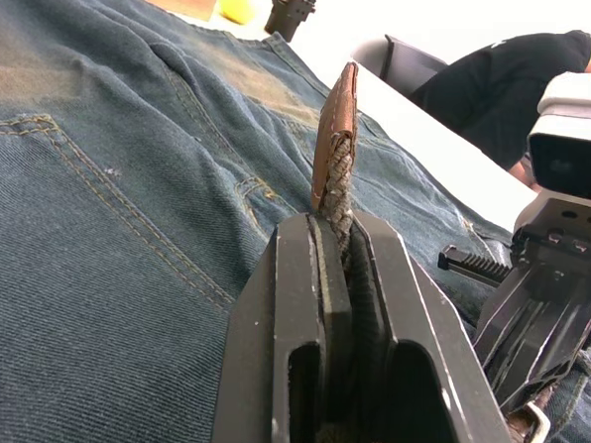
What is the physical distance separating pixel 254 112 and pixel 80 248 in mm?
196

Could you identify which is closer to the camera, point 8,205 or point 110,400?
point 110,400

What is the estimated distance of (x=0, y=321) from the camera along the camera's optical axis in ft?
0.38

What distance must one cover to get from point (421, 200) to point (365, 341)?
1.027ft

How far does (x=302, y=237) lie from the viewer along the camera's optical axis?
72mm

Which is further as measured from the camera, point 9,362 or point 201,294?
point 201,294

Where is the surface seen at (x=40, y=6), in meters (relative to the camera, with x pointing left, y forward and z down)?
(0.192, 0.291, -0.162)

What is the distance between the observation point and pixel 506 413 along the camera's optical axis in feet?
0.43

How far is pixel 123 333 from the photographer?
0.13 m

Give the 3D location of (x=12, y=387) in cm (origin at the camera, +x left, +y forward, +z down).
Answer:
(7.6, 10.4, 4.5)

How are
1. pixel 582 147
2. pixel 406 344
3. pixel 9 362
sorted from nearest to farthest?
1. pixel 406 344
2. pixel 9 362
3. pixel 582 147

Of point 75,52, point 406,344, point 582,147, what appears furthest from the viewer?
point 75,52

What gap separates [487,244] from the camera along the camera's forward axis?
328mm

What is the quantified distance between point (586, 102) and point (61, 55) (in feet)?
0.96

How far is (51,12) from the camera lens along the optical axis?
0.29m

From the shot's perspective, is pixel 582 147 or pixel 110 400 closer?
pixel 110 400

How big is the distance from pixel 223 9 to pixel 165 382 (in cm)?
59.1

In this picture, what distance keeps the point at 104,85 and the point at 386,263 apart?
0.774 feet

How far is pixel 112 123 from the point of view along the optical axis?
21.5 centimetres

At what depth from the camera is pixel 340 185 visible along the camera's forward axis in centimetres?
8.1

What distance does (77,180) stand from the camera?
0.579ft

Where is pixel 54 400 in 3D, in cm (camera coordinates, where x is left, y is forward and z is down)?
(6.6, 10.5, 4.9)

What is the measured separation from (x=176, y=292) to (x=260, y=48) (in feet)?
1.45
